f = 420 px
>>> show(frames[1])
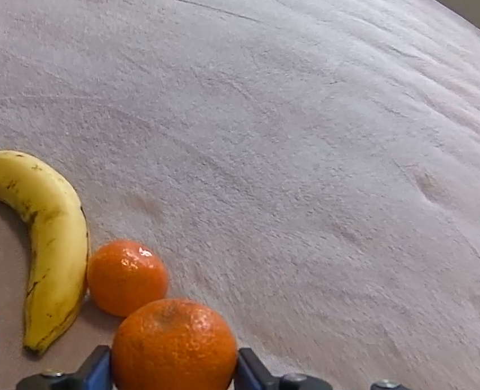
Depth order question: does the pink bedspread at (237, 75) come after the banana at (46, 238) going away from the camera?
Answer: Yes
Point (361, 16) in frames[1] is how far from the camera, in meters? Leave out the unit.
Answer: 0.747
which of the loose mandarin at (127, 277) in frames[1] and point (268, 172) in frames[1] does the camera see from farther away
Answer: point (268, 172) in frames[1]
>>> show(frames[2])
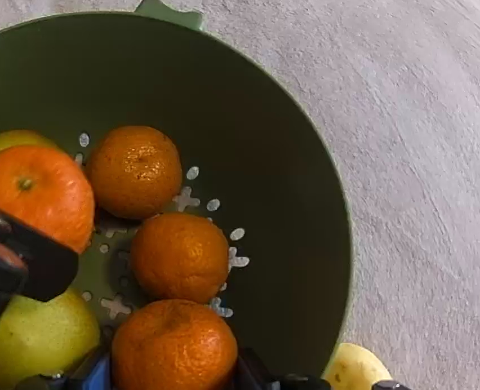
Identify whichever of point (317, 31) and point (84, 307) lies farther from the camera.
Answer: point (317, 31)
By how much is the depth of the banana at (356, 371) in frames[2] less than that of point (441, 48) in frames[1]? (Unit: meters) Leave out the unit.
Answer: 0.624
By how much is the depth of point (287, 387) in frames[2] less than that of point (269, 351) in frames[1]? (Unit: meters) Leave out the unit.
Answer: 0.152
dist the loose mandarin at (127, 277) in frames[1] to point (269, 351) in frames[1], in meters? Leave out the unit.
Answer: 0.100
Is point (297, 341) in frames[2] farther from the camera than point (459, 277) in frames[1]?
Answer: No
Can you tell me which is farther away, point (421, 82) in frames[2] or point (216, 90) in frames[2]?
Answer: point (421, 82) in frames[2]
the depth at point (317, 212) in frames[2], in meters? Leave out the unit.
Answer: 0.169
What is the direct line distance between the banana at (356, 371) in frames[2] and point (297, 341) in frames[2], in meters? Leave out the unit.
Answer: 0.060
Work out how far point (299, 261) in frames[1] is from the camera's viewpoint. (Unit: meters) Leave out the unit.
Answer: 0.301
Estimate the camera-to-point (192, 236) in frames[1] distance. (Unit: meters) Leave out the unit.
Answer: 0.289
